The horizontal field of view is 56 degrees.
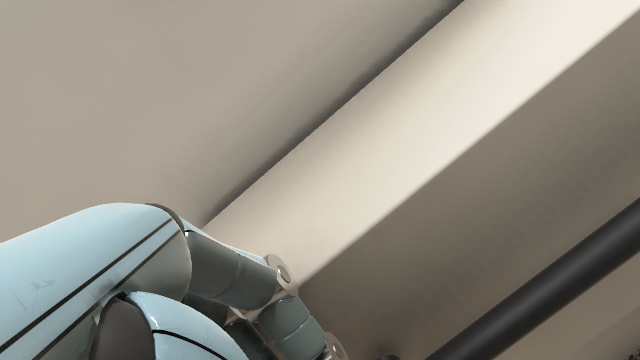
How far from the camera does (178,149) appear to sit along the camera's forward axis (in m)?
0.284

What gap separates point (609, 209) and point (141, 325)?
220mm

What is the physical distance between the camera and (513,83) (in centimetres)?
22.2

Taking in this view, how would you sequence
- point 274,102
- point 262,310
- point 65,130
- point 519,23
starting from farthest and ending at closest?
1. point 274,102
2. point 65,130
3. point 519,23
4. point 262,310

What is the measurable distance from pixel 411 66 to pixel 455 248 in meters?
0.084

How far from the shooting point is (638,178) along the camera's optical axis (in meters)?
0.253

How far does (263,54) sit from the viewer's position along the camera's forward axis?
27.0 cm

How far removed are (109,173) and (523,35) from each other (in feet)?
0.632

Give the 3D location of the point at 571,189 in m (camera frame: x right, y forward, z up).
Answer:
(0.104, 0.246, -0.004)

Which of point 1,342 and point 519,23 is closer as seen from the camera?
point 1,342

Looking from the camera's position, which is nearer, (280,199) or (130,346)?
(130,346)

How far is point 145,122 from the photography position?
27.2cm

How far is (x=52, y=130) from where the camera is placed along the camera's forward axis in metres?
0.262

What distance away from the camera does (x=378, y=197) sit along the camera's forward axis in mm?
232

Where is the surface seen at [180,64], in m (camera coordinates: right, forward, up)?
(-0.061, 0.262, 0.051)

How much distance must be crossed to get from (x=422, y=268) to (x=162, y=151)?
13.2 centimetres

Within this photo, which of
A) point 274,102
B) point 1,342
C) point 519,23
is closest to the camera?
point 1,342

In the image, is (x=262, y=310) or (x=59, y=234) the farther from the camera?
(x=262, y=310)

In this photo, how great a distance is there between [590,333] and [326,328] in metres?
0.149

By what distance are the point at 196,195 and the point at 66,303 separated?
0.210 m

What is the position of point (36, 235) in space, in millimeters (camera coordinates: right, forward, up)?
(-52, 109, -10)

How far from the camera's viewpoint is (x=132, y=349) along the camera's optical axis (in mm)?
100

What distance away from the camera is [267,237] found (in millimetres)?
263
